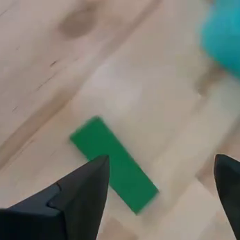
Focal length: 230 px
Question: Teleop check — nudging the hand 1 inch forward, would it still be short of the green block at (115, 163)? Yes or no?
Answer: Yes

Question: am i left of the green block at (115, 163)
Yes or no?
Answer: No

